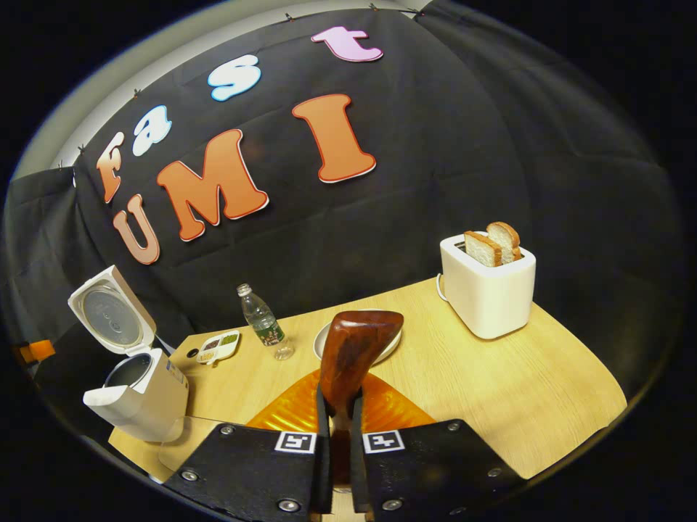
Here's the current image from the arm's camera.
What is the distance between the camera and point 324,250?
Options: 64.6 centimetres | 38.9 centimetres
64.6 centimetres
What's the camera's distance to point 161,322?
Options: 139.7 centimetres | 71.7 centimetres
71.7 centimetres
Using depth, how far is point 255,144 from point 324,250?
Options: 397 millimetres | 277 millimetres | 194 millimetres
397 millimetres
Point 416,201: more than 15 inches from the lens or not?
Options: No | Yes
Yes
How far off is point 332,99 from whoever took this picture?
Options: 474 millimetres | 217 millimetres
474 millimetres
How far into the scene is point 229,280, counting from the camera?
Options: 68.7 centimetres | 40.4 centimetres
68.7 centimetres
